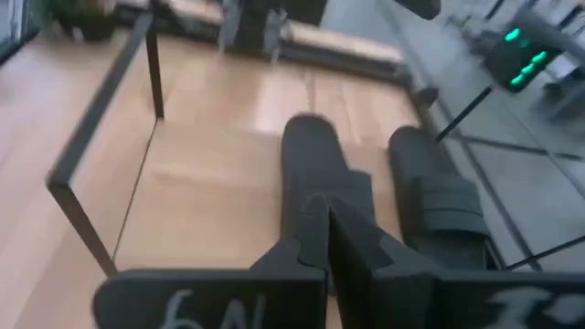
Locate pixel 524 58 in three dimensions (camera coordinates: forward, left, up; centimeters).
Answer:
(282.9, -227.6, 102.3)

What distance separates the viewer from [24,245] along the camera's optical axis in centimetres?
28.3

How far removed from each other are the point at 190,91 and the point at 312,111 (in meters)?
0.21

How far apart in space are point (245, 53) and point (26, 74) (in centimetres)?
35.2

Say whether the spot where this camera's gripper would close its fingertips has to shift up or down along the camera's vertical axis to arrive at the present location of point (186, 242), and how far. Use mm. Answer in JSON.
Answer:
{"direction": "down", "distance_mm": 58}

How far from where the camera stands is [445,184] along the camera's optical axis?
0.34m

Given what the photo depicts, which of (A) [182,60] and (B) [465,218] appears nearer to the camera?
(B) [465,218]

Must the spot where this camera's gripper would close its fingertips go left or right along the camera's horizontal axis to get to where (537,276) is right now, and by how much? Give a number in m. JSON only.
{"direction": "right", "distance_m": 0.020}

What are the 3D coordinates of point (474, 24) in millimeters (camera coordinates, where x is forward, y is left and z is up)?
(3613, -2292, 1725)

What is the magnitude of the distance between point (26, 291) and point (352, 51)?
2.262 feet

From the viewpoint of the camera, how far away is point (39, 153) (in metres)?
0.35

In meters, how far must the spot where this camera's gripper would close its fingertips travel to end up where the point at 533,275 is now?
0.08

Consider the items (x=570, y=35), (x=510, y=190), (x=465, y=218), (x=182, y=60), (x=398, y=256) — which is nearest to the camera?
(x=398, y=256)

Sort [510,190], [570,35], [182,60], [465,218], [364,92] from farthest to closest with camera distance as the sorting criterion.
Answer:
[570,35], [510,190], [364,92], [182,60], [465,218]

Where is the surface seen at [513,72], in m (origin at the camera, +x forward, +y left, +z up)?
(2.918, -2.237, 0.908)

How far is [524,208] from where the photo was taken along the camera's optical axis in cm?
195.3

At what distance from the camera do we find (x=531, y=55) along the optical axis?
278.3 cm

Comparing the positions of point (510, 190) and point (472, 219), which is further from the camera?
point (510, 190)

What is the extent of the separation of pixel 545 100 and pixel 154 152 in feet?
13.20

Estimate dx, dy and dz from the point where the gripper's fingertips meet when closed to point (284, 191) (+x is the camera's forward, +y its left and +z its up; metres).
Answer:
(0.224, 0.017, -0.013)

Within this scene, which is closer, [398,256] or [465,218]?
[398,256]

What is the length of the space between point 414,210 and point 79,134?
0.32m

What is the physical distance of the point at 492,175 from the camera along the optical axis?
2098 mm

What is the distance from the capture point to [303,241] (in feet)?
0.23

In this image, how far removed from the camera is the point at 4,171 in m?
0.32

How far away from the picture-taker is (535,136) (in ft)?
8.43

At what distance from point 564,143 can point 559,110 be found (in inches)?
17.81
